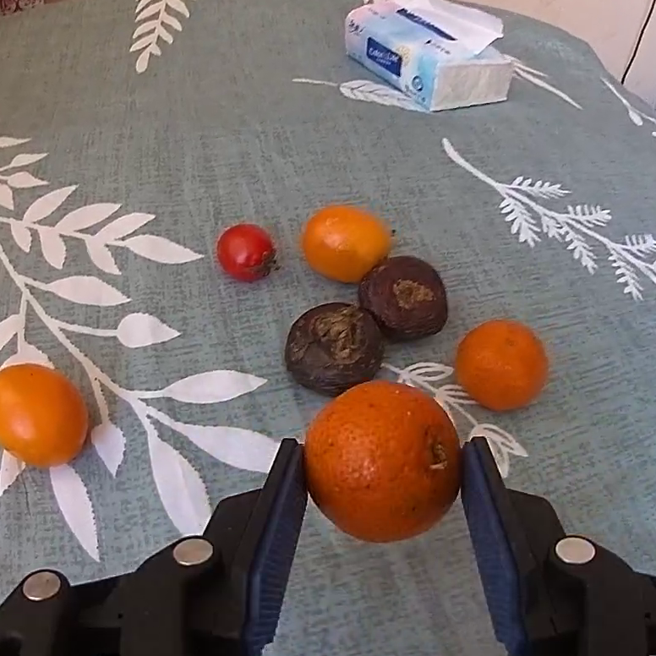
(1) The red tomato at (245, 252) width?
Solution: My estimate is 2.7cm.
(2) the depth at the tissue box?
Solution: Approximately 37.2cm.
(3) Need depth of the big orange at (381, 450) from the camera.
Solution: It's about 11.1cm away.
